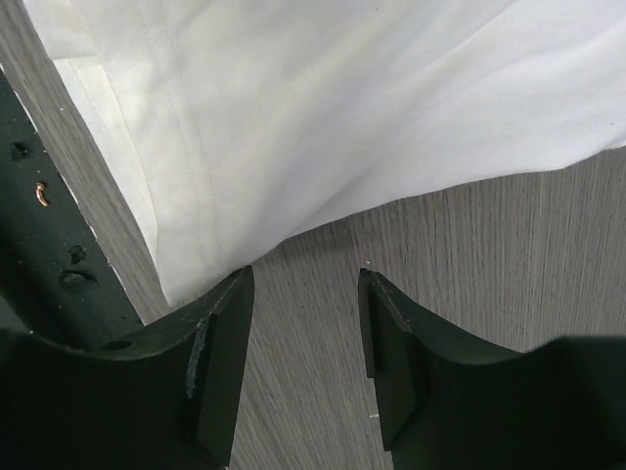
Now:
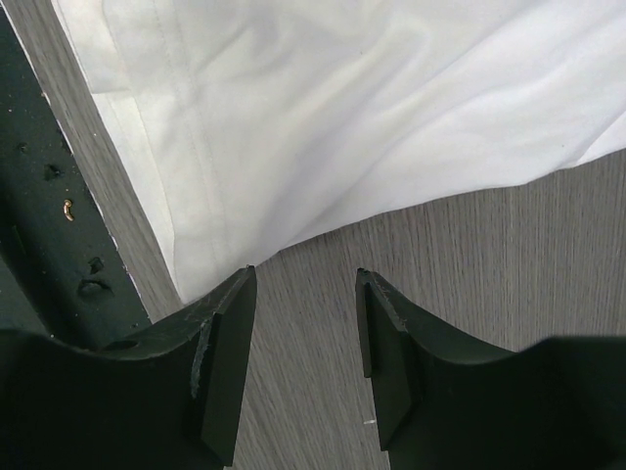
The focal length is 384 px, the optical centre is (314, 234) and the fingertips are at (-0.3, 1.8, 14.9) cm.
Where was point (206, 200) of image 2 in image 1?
[193, 186]
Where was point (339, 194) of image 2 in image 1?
[349, 178]
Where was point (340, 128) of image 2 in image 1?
[351, 102]
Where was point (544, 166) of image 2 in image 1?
[588, 147]
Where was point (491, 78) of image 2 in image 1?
[533, 41]
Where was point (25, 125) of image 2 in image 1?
out of view
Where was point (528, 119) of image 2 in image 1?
[574, 92]
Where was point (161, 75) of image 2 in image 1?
[134, 37]
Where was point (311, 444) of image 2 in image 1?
[314, 437]
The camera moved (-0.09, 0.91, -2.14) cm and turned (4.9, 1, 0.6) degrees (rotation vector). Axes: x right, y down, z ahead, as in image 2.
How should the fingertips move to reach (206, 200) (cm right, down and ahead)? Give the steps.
Same point in image 1: (193, 186)
Lens distortion: small
Without the rotation = (193, 186) rotated by (-4.9, -1, -0.6) degrees = (186, 220)
Shift in x = 186 - 206 = -20 px
Pixels from centre = 186 - 314 = -128 px
Depth = (focal length · move right - pixels from centre · move ahead) / shift = (384 · (-0.09) - (-128) · (-2.14)) / (-20) = (-34.56 - 273.92) / (-20) = -308.48 / (-20) = 15.4 cm
Right of the camera = (x - centre x) · depth / focal length = (206 - 314) · 15.4 / 384 = -4.3 cm
Down from the camera = (y - centre y) · depth / focal length = (200 - 234) · 15.4 / 384 = -1.4 cm
Offset = (right, down, depth) - fingertips = (-4.3, -1.4, 15.4) - (-0.3, 1.8, 14.9) = (-4.0, -3.2, 0.5) cm
Is that point where the fingertips would close? no
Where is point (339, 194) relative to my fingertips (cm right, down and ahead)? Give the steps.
Same point in image 1: (349, 178)
Lens distortion: small
Without the rotation = (349, 178) rotated by (-4.9, -1, -0.6) degrees = (342, 211)
Shift in y = 211 - 194 = 17 px
Pixels from centre = 211 - 234 = -23 px
Depth = (focal length · move down - pixels from centre · move ahead) / shift = (384 · 0.91 - (-23) · (-2.14)) / 17 = (349.44 - 49.22) / 17 = 300.22 / 17 = 17.7 cm
Right of the camera = (x - centre x) · depth / focal length = (339 - 314) · 17.7 / 384 = 1.2 cm
Down from the camera = (y - centre y) · depth / focal length = (194 - 234) · 17.7 / 384 = -1.8 cm
Offset = (right, down, depth) - fingertips = (1.2, -1.8, 17.7) - (-0.3, 1.8, 14.9) = (1.5, -3.6, 2.8) cm
Is that point where the fingertips would close? no
